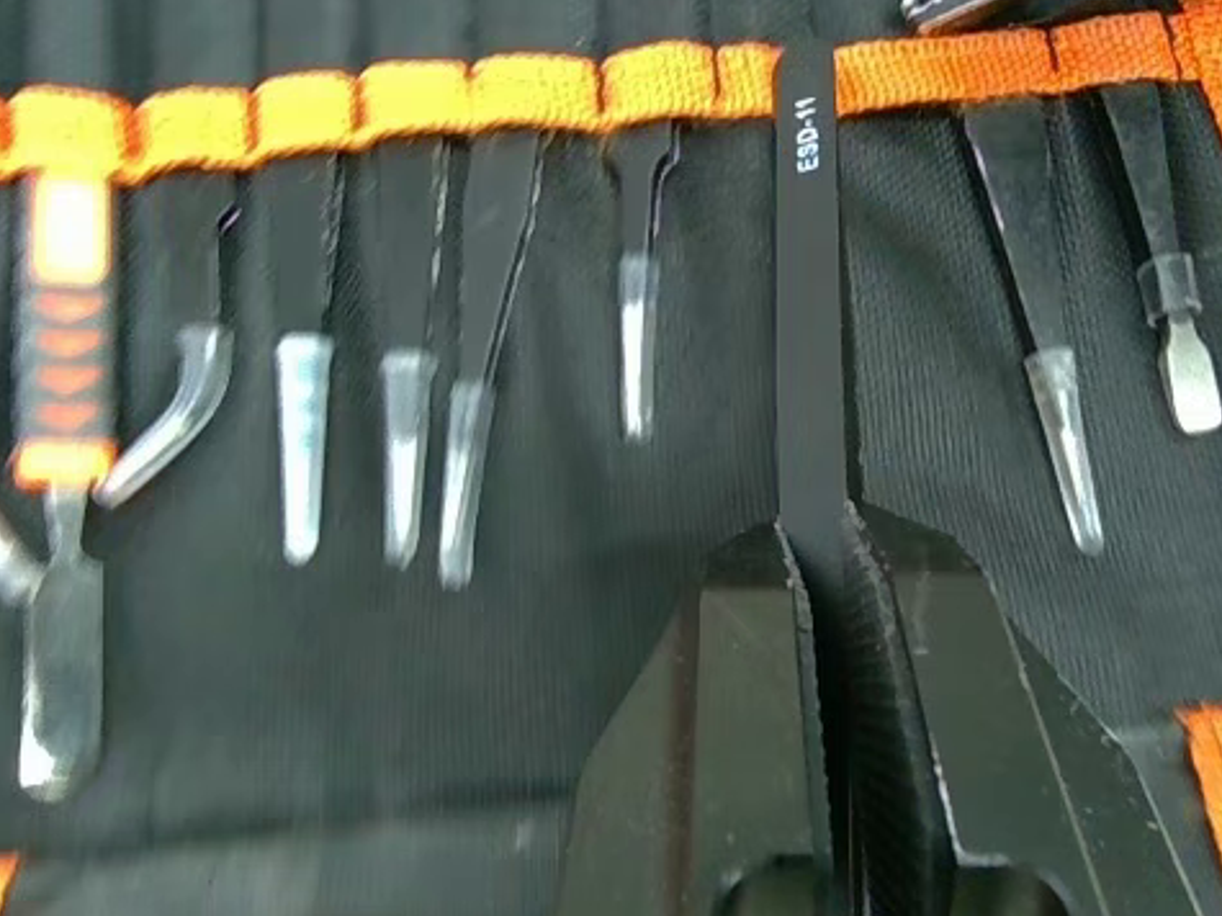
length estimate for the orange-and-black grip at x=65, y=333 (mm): 41
